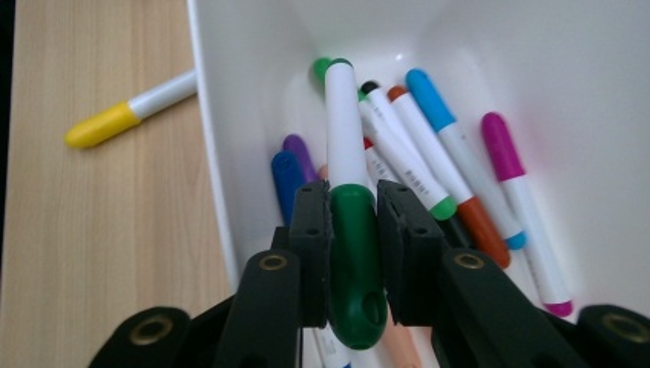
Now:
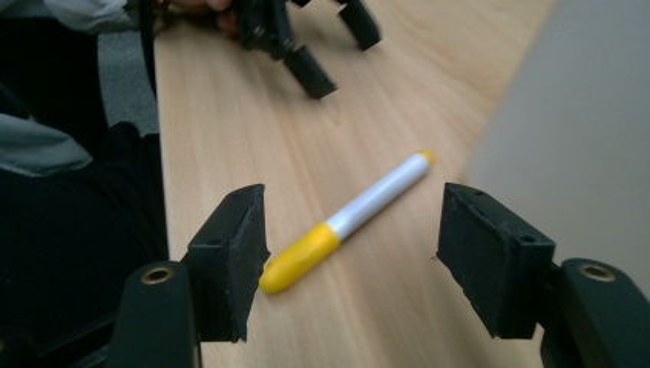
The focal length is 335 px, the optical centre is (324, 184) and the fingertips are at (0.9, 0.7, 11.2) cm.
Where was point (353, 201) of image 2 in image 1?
[154, 89]
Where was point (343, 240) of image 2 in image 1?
[145, 118]
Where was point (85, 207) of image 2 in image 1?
out of view
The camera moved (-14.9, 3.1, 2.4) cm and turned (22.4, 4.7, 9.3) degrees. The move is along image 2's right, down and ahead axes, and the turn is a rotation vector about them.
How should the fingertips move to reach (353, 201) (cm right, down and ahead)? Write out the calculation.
Match in image 1: (154, 89)
Lens distortion: small
Corrected for the turn = (154, 89) rotated by (-22.4, -4.7, -9.3) degrees = (118, 253)
Disparity in x = 118 - 353 = -235 px
Pixels from centre = 118 - 324 = -206 px
Depth = (focal length * move right - pixels from centre * move ahead) / disparity = (335 * (-14.9) - (-206) * 2.4) / (-235) = (-4991.5 - (-494.4)) / (-235) = -4497.1 / (-235) = 19.1 cm
Right of the camera = (x - centre x) * depth / focal length = (353 - 324) * 19.1 / 335 = 1.7 cm
Down from the camera = (y - centre y) * depth / focal length = (201 - 184) * 19.1 / 335 = 1.0 cm
Offset = (right, down, depth) - fingertips = (1.7, 1.0, 19.1) - (0.9, 0.7, 11.2) = (0.8, 0.3, 7.9) cm
Would the fingertips close on that exact spot? no
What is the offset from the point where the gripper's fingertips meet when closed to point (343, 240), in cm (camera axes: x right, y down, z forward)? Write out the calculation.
Match in image 1: (145, 118)
Lens distortion: small
Corrected for the turn = (145, 118) rotated by (-22.4, -4.7, -9.3) degrees = (106, 285)
Disparity in x = 106 - 343 = -237 px
Pixels from centre = 106 - 324 = -218 px
Depth = (focal length * move right - pixels from centre * move ahead) / disparity = (335 * (-14.9) - (-218) * 2.4) / (-237) = (-4991.5 - (-523.2)) / (-237) = -4468.3 / (-237) = 18.9 cm
Right of the camera = (x - centre x) * depth / focal length = (343 - 324) * 18.9 / 335 = 1.1 cm
Down from the camera = (y - centre y) * depth / focal length = (240 - 184) * 18.9 / 335 = 3.2 cm
Offset = (right, down, depth) - fingertips = (1.1, 3.2, 18.9) - (0.9, 0.7, 11.2) = (0.2, 2.5, 7.7) cm
Would the fingertips close on that exact spot? no
